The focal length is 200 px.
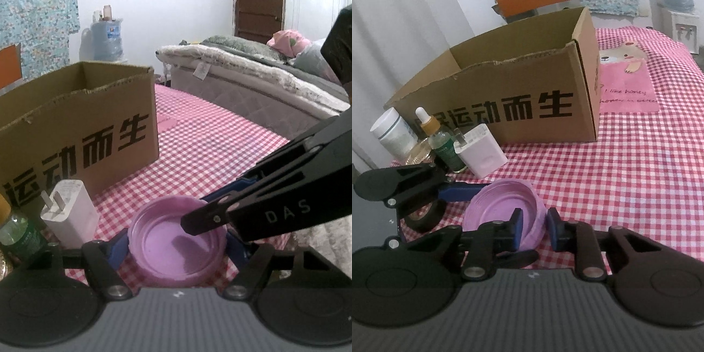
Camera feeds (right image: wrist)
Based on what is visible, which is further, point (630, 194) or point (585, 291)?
point (630, 194)

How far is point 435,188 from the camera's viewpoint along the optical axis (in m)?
0.163

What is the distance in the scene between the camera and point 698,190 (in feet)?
0.434

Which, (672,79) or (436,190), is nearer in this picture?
(436,190)

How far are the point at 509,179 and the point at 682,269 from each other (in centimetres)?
14.2

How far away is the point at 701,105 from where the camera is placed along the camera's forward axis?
0.177 metres

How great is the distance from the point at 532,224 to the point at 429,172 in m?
0.108

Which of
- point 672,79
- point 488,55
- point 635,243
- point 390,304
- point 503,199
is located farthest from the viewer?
point 488,55

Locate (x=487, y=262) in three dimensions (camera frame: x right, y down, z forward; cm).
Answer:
(-1.4, 3.0, 6.4)

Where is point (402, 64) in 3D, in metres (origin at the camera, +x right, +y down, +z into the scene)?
(-0.830, -0.715, 0.993)

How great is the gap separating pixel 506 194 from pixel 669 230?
0.141 metres

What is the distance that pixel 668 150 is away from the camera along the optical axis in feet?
0.549

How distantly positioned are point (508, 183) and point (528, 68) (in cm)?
9.8

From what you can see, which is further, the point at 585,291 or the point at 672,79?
the point at 672,79

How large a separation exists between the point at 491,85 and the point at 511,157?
0.090 m

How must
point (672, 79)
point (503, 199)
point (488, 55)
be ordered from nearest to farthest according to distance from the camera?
point (503, 199) → point (672, 79) → point (488, 55)

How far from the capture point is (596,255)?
2.67 inches

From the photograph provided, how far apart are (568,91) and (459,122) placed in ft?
0.477

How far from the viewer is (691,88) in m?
0.197

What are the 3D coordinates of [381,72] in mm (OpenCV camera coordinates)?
(-919, -623, 885)

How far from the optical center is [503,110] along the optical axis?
0.203 metres

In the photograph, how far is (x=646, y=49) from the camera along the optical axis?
27.4cm

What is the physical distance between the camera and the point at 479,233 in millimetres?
90
